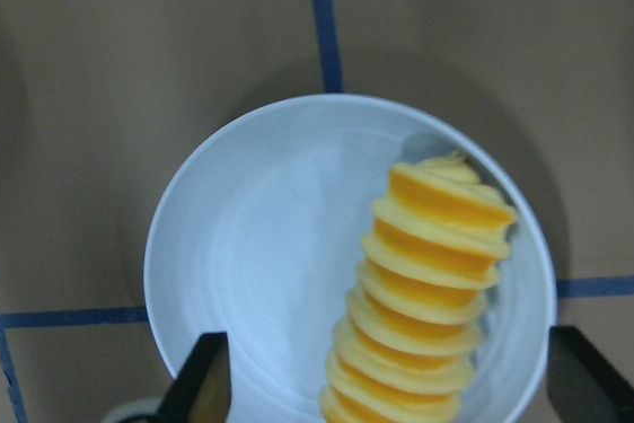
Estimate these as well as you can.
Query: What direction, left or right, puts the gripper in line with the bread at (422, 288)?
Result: right
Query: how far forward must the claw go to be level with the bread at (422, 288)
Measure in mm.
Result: 61 mm
